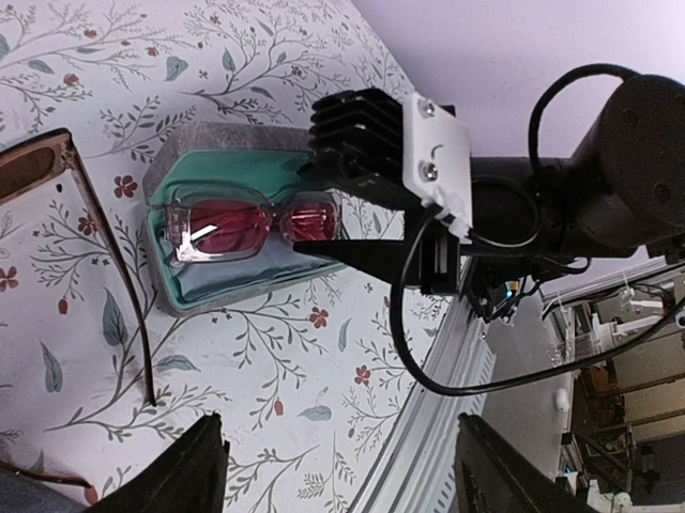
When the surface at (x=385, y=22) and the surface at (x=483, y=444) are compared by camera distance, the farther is the surface at (x=385, y=22).
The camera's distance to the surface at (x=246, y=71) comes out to 30.9cm.
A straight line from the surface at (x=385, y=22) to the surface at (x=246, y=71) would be 41.4cm long.
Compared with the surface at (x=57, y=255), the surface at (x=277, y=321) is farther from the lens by 9.2cm.
